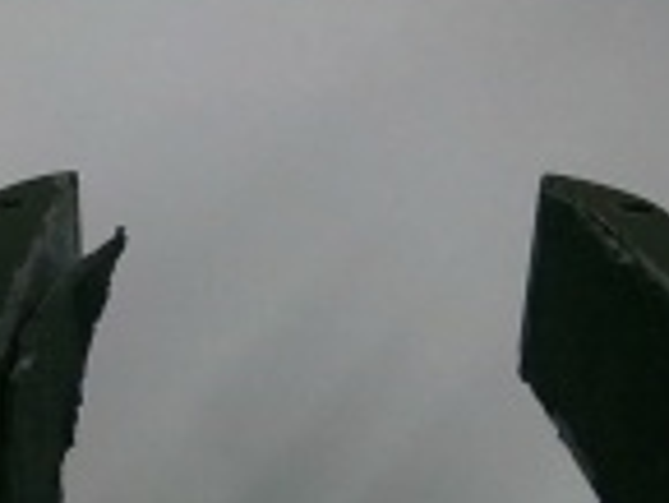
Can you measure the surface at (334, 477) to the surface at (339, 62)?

9.7 centimetres.

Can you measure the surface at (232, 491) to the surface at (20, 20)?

11.9 centimetres.

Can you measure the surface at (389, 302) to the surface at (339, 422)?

2.7 centimetres.

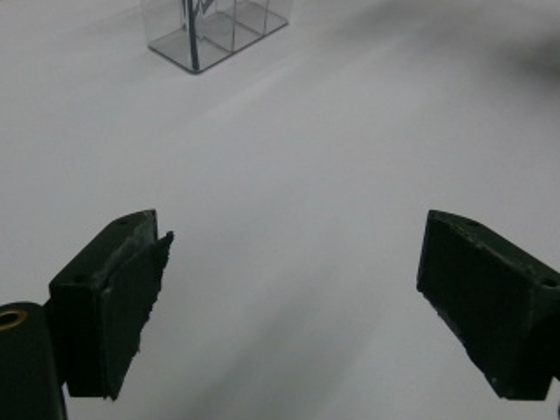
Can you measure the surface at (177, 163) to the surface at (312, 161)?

8.7 centimetres.

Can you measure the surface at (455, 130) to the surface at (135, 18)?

28.6 centimetres.

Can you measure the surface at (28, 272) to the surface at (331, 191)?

17.3 centimetres.

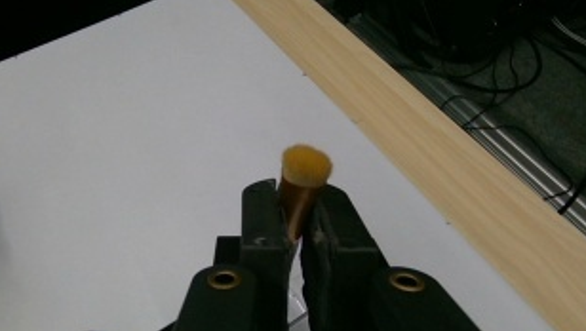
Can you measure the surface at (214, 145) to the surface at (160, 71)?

11.5 centimetres.

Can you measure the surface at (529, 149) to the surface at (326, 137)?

119.2 centimetres.

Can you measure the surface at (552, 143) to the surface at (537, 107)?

14.5 centimetres.

